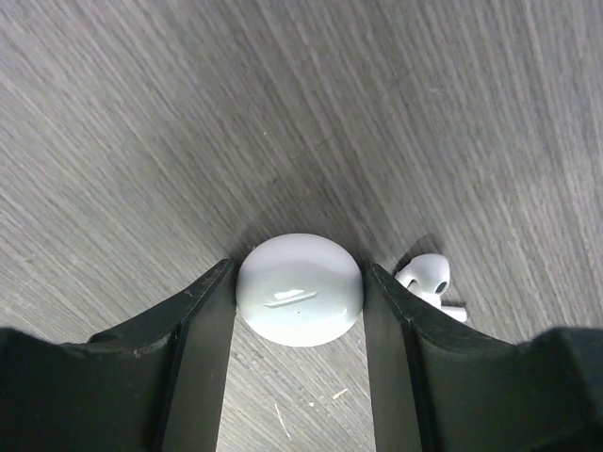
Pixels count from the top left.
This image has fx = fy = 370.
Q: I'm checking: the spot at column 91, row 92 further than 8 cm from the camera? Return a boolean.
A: true
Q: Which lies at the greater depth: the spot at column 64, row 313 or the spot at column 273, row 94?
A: spot at column 64, row 313
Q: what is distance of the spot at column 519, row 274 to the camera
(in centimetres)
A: 15.0
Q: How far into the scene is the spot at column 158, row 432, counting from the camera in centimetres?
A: 7.4
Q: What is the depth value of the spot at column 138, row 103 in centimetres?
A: 11.6
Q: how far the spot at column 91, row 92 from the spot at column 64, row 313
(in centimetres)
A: 10.3
